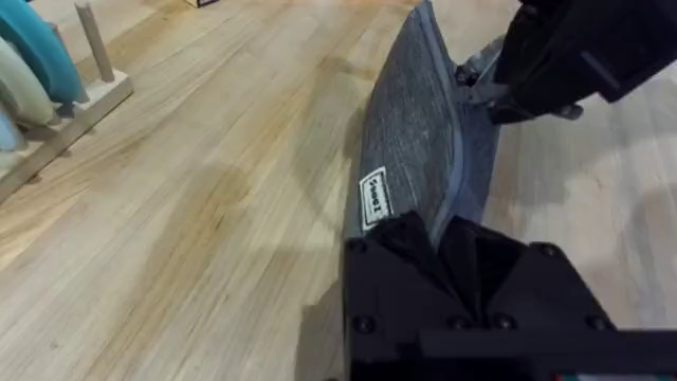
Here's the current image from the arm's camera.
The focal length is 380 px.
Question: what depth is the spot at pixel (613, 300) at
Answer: 27.0 centimetres

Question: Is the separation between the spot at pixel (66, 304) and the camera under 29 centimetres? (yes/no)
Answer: yes

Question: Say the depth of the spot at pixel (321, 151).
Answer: 30.0 centimetres

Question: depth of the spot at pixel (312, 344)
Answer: 21.3 centimetres

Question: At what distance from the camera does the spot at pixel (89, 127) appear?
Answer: 26.9 centimetres

